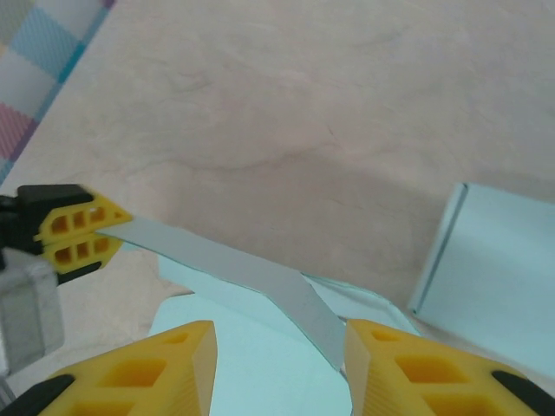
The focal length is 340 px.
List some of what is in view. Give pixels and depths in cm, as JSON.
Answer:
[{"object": "lifted grey-teal strip", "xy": [235, 269], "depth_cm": 18.4}, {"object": "box", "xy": [486, 251], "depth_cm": 22.7}]

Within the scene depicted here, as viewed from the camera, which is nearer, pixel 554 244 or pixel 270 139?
pixel 554 244

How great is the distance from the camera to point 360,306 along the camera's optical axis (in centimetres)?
27.4

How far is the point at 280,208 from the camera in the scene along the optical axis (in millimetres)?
348

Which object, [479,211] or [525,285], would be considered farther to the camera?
[479,211]

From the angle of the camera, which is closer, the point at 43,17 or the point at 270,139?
the point at 270,139

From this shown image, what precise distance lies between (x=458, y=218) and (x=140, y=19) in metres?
0.58

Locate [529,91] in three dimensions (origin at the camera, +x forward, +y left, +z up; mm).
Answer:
(286, -217, 100)

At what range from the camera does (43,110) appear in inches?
25.27

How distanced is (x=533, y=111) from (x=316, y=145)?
18.7 centimetres

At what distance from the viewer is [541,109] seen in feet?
0.91

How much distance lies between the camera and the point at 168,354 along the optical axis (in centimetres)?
7.1

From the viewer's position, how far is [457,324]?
0.22 meters

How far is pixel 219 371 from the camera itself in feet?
1.05

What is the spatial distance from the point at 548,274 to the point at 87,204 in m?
0.29

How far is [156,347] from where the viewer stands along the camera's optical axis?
7.4 centimetres

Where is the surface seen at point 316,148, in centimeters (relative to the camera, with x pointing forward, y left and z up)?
(35.2, -4.5, 6.3)

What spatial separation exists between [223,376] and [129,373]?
0.27m
